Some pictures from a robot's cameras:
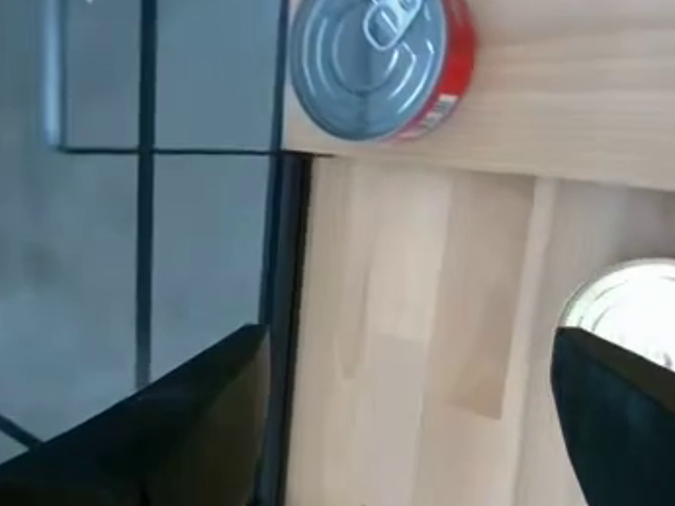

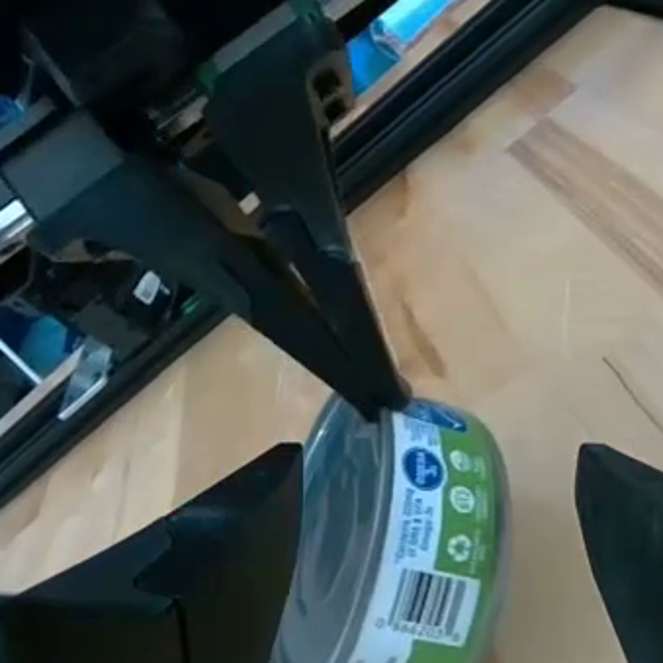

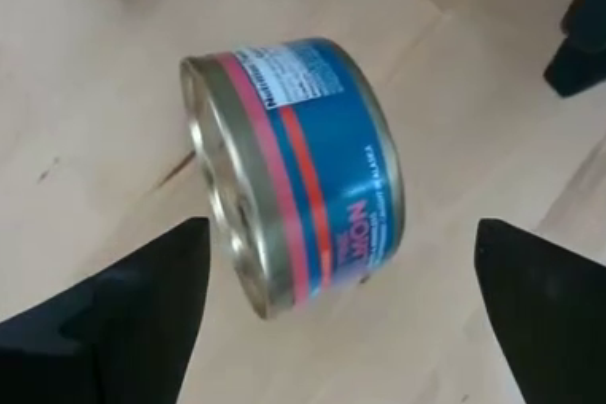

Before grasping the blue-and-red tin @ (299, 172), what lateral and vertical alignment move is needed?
Left 0.006 meters and up 0.007 meters.
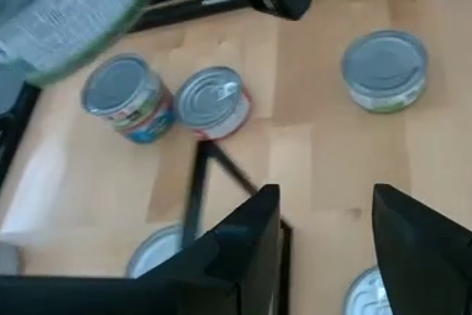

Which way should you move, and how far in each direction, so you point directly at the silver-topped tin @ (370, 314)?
Right 0.052 meters and down 0.169 meters.
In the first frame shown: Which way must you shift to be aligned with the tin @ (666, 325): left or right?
Right.
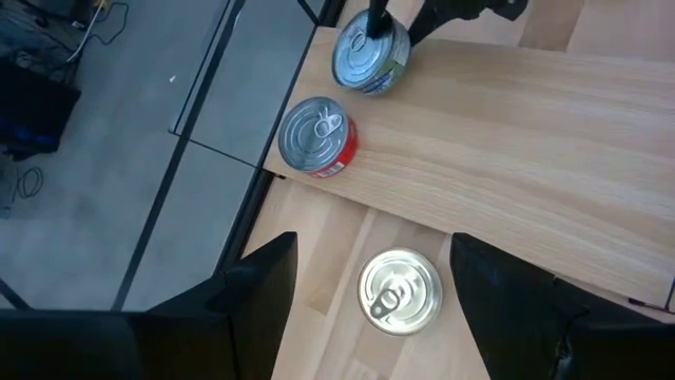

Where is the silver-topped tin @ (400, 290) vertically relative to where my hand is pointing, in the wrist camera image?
Down 0.149 meters.
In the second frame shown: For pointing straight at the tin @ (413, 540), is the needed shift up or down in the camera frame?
Down.
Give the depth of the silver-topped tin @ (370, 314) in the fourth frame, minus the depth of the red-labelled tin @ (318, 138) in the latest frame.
-0.071 meters.
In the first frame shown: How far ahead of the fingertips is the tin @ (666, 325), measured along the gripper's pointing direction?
0.137 meters.
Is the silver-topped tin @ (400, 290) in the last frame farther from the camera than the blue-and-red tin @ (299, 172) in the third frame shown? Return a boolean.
True
